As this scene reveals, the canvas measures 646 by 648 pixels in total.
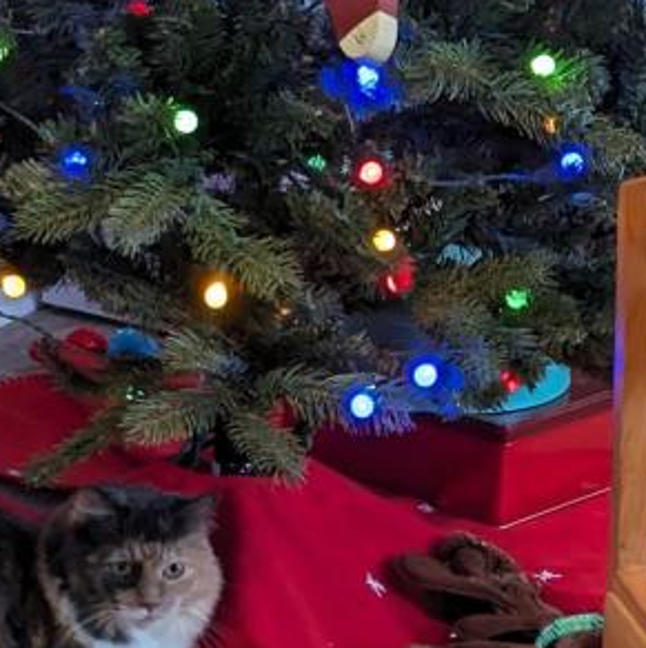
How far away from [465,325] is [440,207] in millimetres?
155

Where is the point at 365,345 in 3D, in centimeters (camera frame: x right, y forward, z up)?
(4, 224, -2)

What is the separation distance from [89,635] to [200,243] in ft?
1.37

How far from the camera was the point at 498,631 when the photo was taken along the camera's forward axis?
231 centimetres

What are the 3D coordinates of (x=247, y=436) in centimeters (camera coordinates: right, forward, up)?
(-7, 211, -11)

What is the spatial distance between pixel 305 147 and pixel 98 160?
0.23m

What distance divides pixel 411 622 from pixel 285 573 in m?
0.17

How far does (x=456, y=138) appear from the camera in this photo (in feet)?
7.79

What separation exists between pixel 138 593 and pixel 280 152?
48 centimetres

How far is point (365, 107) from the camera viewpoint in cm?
217

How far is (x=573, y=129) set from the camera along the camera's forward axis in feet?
7.23

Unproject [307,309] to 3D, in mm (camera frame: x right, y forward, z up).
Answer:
(-16, 2158, 14)

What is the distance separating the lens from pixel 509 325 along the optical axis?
2306mm

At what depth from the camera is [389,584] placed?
2.43m

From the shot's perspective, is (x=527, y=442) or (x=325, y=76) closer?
(x=325, y=76)

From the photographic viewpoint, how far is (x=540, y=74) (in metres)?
2.18

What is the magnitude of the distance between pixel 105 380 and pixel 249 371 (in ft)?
0.50

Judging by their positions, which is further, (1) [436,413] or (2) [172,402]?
(1) [436,413]

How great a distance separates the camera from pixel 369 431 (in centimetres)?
272

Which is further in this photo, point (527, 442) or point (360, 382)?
point (527, 442)

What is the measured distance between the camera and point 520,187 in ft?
7.76
